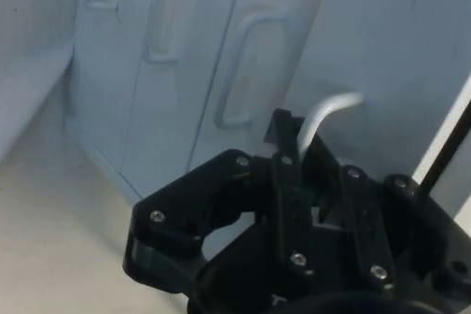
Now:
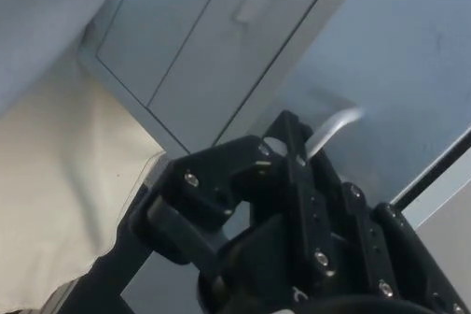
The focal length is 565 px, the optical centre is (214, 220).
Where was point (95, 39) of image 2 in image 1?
[73, 107]
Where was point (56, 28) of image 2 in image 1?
[12, 103]
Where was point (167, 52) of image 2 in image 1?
[123, 109]
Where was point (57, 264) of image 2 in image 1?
out of view
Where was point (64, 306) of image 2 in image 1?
out of view
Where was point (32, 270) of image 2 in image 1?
out of view
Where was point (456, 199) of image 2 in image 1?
out of view
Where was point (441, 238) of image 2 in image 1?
out of view
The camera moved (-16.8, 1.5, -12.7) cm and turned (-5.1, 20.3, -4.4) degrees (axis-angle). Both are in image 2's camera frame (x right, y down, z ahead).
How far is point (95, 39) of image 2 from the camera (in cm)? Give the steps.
Match in image 1: (73, 107)
Lens distortion: small
Corrected for the turn = (73, 107) rotated by (5.1, -20.3, 4.4) degrees = (-165, 7)
Shift in x = -165 − 95 = -260 px
Pixels from centre = -165 − 214 = -379 px
Depth = (focal length × move right − pixels from centre × move ahead) / shift = (565 × (-16.8) − (-379) × (-12.7)) / (-260) = (-9492 − 4813.3) / (-260) = -14305.3 / (-260) = 55.0 cm
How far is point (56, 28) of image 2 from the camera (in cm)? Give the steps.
Match in image 1: (12, 103)
Lens distortion: small
Corrected for the turn = (12, 103) rotated by (5.1, -20.3, 4.4) degrees = (-255, -13)
Shift in x = -255 − 56 = -311 px
Pixels from centre = -255 − 214 = -469 px
Depth = (focal length × move right − pixels from centre × move ahead) / shift = (565 × (-16.8) − (-469) × (-12.7)) / (-311) = (-9492 − 5956.3) / (-311) = -15448.3 / (-311) = 49.7 cm
